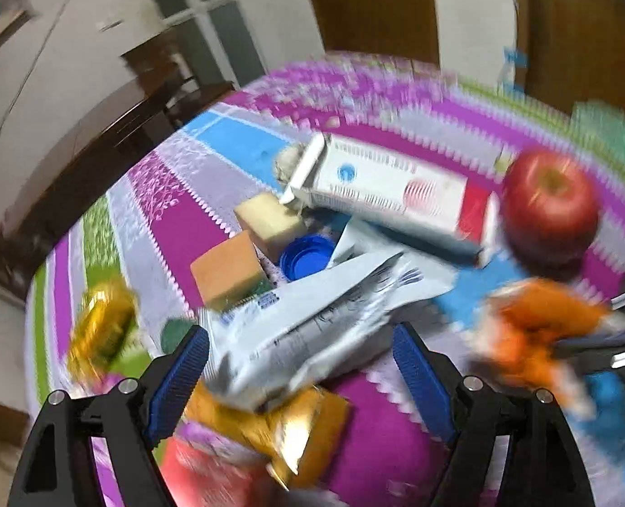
depth order the surface at [498, 158] vs the surface at [362, 78] - farther = the surface at [362, 78]
d(the surface at [163, 251], the surface at [265, 247]) = 0.117 metres
the surface at [325, 63] camera depth = 0.417 metres
closest between the surface at [265, 247] and the surface at [163, 251] = the surface at [265, 247]
the surface at [142, 317] distance to camera = 0.191 metres
the surface at [486, 336] observed depth = 0.102 metres
